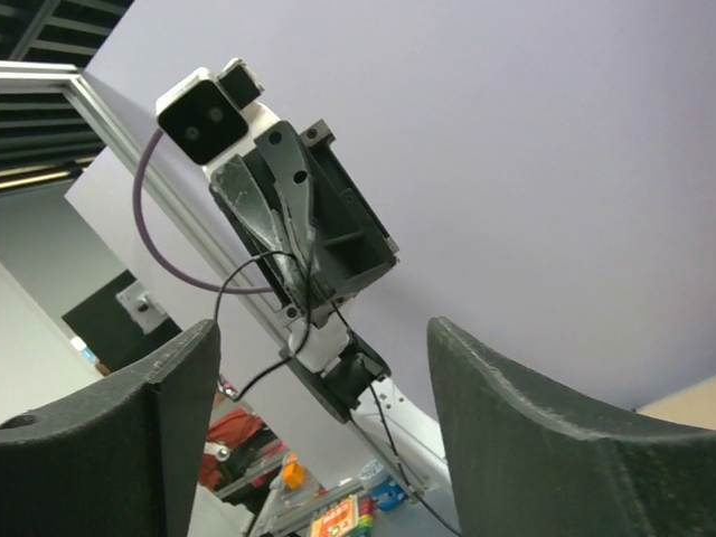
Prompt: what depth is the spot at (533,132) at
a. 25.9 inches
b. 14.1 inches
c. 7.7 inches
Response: a. 25.9 inches

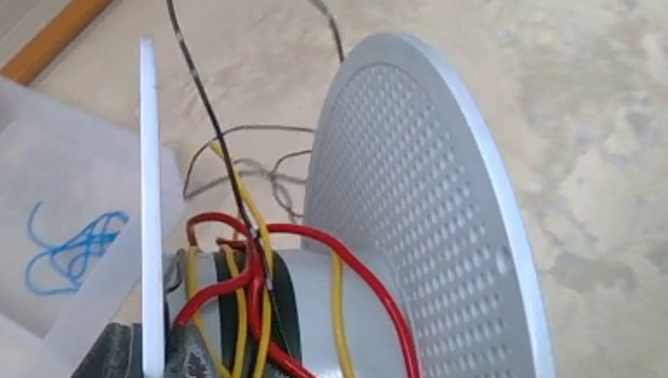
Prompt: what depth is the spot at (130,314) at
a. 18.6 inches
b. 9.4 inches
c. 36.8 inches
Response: a. 18.6 inches

